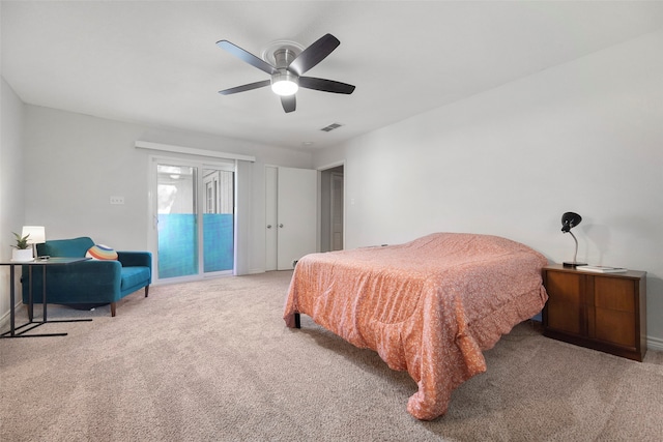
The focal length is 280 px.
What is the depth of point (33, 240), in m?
2.55
